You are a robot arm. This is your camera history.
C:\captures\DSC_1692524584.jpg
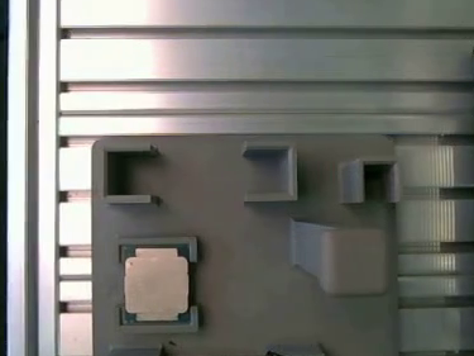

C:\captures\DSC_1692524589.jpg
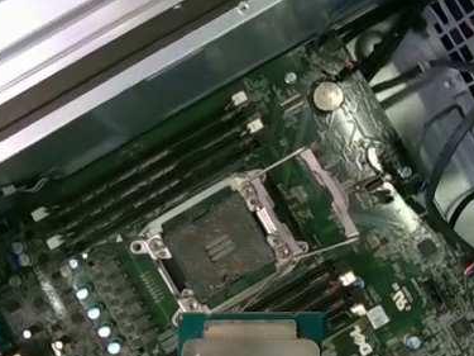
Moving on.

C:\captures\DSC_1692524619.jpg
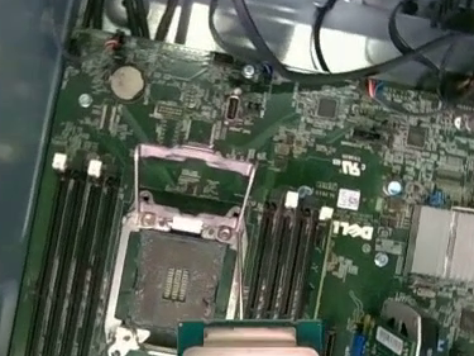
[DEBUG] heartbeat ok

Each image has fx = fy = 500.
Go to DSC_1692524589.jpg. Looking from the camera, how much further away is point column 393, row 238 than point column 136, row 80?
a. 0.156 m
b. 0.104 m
a
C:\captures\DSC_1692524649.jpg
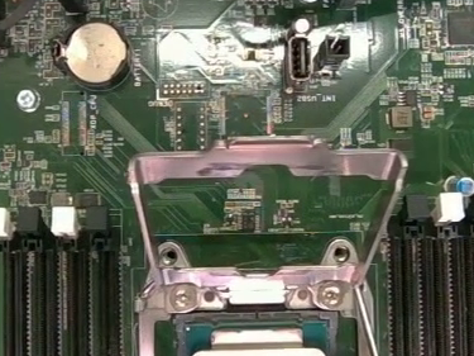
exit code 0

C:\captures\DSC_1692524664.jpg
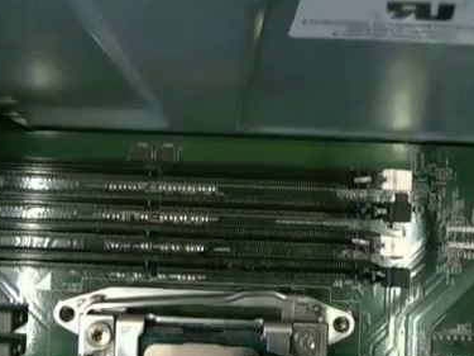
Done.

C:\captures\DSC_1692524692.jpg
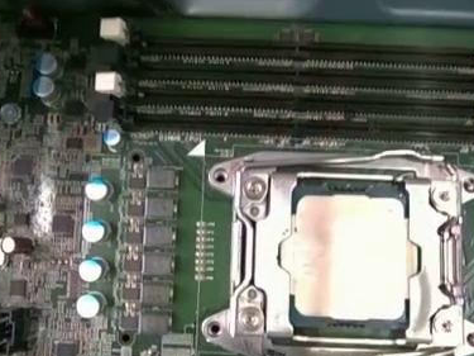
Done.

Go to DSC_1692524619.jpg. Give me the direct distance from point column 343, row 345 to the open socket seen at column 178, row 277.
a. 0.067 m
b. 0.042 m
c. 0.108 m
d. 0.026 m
c
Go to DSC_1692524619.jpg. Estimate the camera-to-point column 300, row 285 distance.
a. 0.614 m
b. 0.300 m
b
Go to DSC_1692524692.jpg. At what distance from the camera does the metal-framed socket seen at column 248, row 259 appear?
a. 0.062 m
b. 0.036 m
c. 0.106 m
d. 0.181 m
d
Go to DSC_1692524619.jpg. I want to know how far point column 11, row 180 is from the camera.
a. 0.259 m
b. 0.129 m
a
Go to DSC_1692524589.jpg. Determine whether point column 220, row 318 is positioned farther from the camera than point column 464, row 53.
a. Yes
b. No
b
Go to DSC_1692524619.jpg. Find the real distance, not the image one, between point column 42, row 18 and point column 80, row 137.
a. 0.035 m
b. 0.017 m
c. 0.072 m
c
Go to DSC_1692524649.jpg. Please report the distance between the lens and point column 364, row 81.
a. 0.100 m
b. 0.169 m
b
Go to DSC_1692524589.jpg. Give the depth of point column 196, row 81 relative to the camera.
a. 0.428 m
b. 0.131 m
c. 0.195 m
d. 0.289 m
d
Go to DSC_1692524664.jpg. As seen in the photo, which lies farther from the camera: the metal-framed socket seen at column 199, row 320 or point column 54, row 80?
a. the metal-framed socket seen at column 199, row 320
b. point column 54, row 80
a
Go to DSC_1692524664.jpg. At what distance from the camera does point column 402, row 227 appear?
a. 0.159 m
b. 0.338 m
a
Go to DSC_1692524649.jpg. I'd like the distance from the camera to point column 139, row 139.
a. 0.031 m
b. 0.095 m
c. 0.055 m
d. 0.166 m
d
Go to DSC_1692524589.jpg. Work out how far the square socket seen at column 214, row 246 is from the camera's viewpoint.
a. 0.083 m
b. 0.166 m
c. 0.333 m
c
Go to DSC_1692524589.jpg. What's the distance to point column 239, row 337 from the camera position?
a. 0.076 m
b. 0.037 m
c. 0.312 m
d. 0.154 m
d
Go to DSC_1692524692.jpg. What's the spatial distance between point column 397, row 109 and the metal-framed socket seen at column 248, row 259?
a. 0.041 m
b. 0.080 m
b
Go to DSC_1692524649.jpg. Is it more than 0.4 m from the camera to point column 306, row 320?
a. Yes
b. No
b
